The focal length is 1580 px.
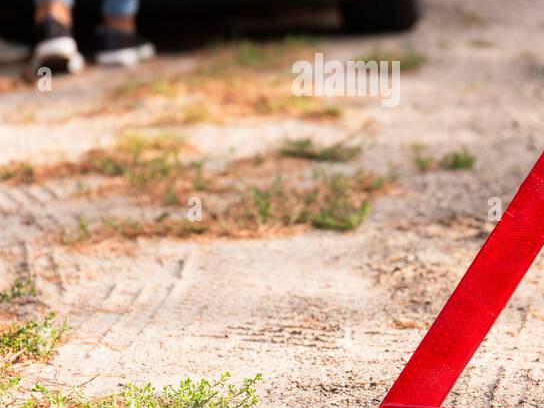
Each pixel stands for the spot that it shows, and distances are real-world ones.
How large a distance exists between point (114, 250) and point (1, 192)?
0.67 metres

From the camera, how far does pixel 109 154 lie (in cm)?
440

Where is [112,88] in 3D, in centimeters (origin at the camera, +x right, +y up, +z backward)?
(-55, 40, -544)

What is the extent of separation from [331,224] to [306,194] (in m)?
0.26

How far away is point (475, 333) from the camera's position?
2.35m

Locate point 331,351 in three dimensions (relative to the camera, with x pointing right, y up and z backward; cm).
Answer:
(11, -26, -283)

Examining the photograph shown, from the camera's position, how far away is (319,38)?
249 inches

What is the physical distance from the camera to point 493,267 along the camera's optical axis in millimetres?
2350

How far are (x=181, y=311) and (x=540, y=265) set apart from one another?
0.78m

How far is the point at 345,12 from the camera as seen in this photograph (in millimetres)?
6280

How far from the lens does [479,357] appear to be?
2.79m

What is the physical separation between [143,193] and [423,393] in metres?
1.76

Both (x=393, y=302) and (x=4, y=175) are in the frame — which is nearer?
(x=393, y=302)

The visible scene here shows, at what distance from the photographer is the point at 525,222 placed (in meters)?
2.34

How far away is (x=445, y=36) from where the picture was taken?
6.39m

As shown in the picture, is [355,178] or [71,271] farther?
[355,178]

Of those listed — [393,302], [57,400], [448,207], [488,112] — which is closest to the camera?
[57,400]

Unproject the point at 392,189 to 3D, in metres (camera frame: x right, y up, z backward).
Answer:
(0.31, 0.04, -3.99)

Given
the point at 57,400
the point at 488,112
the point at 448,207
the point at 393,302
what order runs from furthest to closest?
the point at 488,112 > the point at 448,207 > the point at 393,302 > the point at 57,400

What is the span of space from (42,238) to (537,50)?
2899 mm

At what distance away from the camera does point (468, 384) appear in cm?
265

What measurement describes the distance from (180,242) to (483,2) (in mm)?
4230

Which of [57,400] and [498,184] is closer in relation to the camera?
[57,400]
